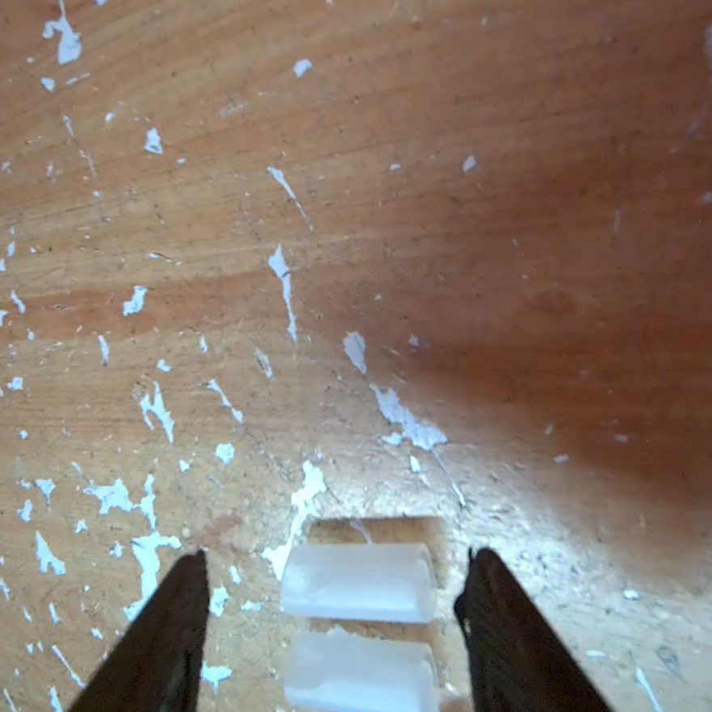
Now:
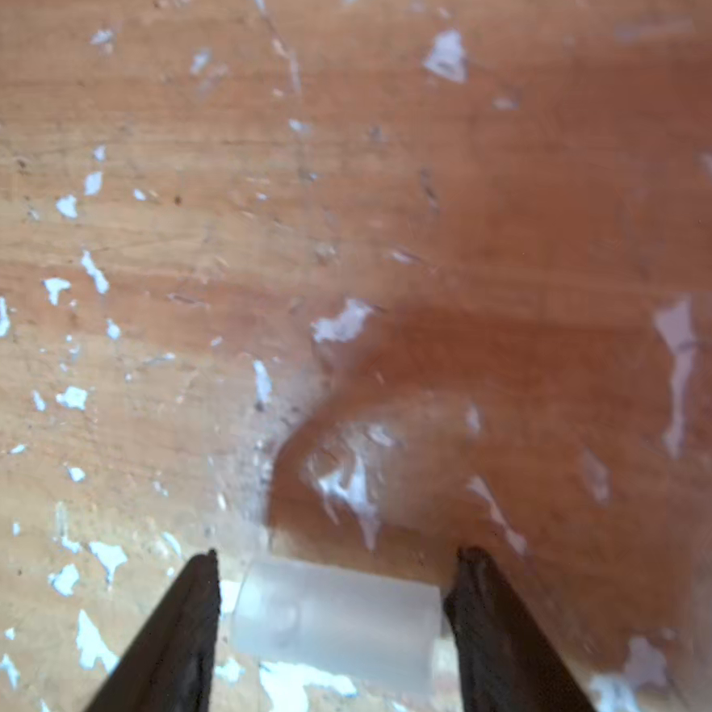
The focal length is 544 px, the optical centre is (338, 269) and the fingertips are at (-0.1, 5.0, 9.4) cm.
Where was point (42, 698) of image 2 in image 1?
[22, 605]
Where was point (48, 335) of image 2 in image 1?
out of view
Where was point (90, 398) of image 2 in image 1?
[24, 381]
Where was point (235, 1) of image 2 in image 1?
[60, 133]
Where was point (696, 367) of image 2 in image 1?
[292, 285]
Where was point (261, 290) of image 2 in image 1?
[95, 291]
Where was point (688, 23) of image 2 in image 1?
[246, 103]
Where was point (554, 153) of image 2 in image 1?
[207, 182]
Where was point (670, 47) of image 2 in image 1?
[241, 115]
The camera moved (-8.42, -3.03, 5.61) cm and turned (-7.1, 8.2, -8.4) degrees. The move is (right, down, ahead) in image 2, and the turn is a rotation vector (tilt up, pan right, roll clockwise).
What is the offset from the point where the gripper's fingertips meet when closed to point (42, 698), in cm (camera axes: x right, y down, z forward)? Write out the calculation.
Match in image 1: (22, 605)
Lens distortion: small
Without the rotation = (22, 605) rotated by (7.1, -8.2, 8.4) degrees = (-112, 491)
Disparity in y = 491 - 698 = -207 px
Pixels from centre = 491 - 269 = 222 px
Depth = (focal length * move down - pixels from centre * move ahead) / disparity = (544 * (-3.03) - 222 * 5.61) / (-207) = (-1648.32 - 1245.42) / (-207) = -2893.74 / (-207) = 14.0 cm
Right of the camera ~ -7.6 cm
Down from the camera ~ 10.4 cm
From the fingertips = (right, down, depth) - fingertips = (-7.6, 10.4, 14.0) - (-0.1, 5.0, 9.4) = (-7.5, 5.4, 4.6) cm
Between the fingers? no
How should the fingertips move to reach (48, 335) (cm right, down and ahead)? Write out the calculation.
Match in image 1: out of view, so can't triangulate
Estimated depth ~ 11.9 cm
Right of the camera = (x - centre x) * depth / focal length = (48 - 338) * 11.9 / 544 = -6.3 cm
Down from the camera = (y - centre y) * depth / focal length = (335 - 269) * 11.9 / 544 = 1.4 cm
From the fingertips = (right, down, depth) - fingertips = (-6.3, 1.4, 11.9) - (-0.1, 5.0, 9.4) = (-6.2, -3.6, 2.5) cm
Between the fingers? no
